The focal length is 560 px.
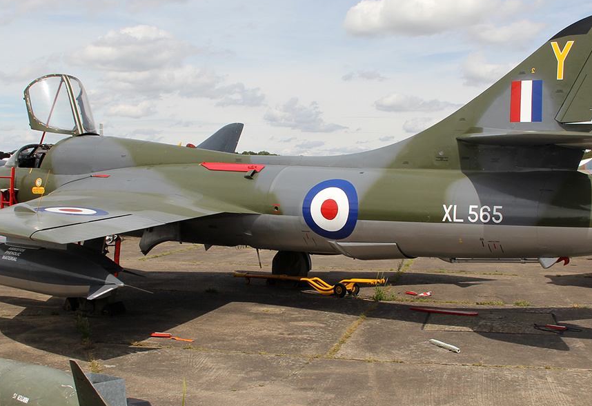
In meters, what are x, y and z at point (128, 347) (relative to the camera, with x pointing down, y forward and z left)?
(1.97, 7.67, 2.28)

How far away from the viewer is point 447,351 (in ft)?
24.2

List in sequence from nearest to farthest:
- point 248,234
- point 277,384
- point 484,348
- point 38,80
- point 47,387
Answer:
point 47,387 < point 277,384 < point 484,348 < point 248,234 < point 38,80

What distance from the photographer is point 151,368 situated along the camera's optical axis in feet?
22.3

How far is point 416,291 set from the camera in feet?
37.0

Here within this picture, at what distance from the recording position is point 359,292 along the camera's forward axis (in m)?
11.2

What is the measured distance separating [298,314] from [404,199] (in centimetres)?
267

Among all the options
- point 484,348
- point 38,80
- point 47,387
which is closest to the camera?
point 47,387

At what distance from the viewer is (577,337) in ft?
26.3

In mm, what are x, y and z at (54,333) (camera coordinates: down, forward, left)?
(1913, 8263, 3541)

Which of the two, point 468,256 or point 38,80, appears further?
point 38,80

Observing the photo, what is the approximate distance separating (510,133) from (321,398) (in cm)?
446

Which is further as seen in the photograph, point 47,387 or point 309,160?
point 309,160

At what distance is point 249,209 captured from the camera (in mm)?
9722

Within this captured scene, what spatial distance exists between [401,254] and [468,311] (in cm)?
186

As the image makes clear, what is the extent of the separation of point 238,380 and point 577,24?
6568 mm

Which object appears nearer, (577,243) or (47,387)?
(47,387)

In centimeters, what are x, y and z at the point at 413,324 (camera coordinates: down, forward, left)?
(191, 876, -185)

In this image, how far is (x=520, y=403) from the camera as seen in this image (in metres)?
5.68

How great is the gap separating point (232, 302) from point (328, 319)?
2.07 metres

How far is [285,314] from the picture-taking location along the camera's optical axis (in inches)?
371

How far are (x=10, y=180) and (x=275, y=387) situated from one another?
830cm

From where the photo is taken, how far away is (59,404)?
404 cm
